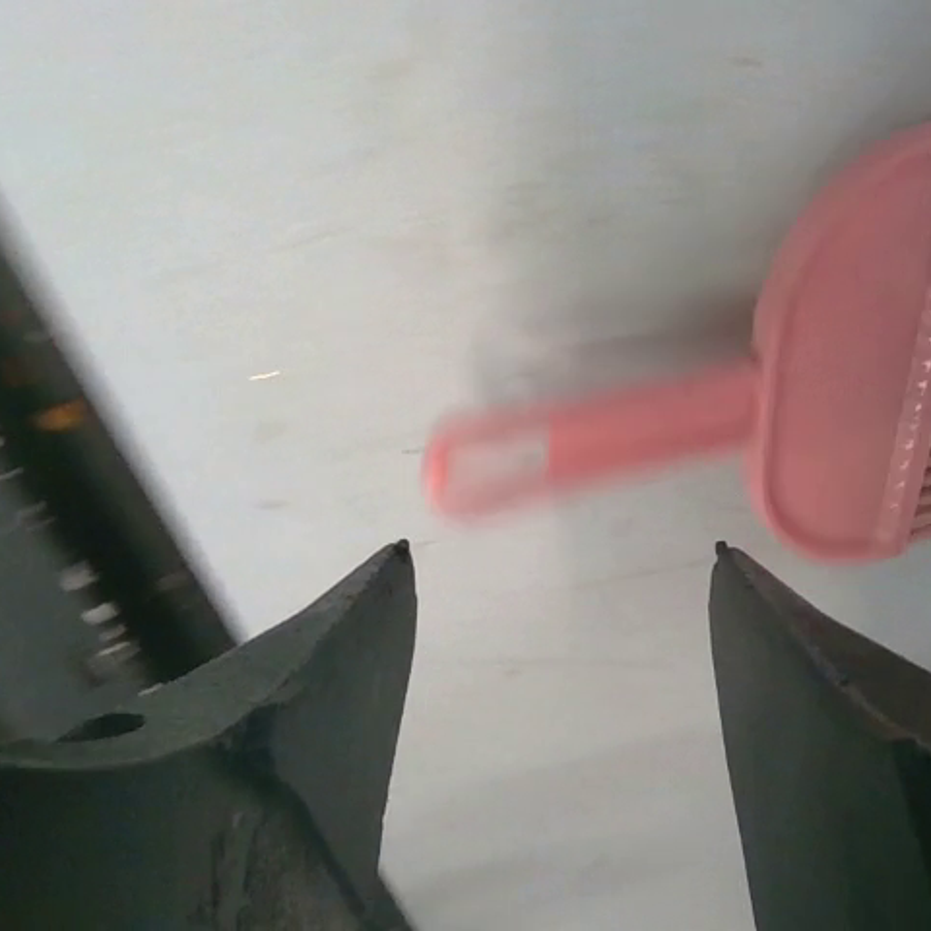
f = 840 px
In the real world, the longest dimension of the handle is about 9 centimetres.
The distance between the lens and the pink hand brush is 22 centimetres.
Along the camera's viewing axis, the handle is 22 centimetres out.
